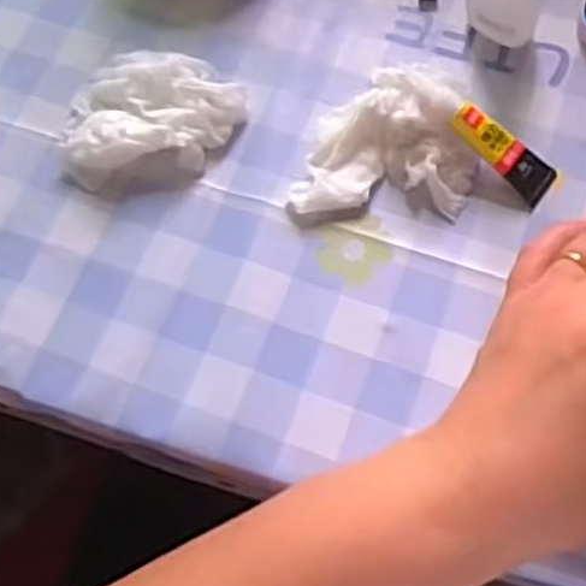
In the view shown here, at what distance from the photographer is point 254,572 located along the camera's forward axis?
0.301m

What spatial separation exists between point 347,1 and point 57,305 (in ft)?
0.633

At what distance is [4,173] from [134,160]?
0.063 meters

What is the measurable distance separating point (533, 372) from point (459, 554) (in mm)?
61

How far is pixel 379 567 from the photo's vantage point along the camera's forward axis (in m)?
0.287

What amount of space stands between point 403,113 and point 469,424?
0.136 m

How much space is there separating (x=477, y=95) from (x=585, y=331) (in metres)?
0.150

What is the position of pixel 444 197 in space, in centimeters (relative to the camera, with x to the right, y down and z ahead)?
(6.5, -4.0, 36.6)

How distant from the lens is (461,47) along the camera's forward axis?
39.4 centimetres

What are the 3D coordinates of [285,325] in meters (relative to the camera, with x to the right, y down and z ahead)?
(-0.002, 0.012, 0.361)

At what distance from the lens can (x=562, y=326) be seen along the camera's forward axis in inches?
11.07

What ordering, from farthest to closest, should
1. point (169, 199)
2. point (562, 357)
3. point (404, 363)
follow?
point (169, 199) → point (404, 363) → point (562, 357)

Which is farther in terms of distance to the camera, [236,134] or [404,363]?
[236,134]

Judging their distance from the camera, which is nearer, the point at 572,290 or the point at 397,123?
the point at 572,290

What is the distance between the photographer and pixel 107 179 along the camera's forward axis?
39.0cm

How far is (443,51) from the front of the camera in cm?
39.4

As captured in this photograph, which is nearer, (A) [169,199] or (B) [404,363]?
(B) [404,363]

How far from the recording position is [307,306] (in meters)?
0.364

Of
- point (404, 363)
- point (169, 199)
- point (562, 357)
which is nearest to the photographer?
point (562, 357)

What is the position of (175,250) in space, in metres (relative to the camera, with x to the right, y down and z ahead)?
(-0.049, -0.019, 0.379)

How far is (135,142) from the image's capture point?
37.9 centimetres

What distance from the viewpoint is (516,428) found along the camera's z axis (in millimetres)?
281

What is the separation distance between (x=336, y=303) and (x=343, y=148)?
2.64 inches
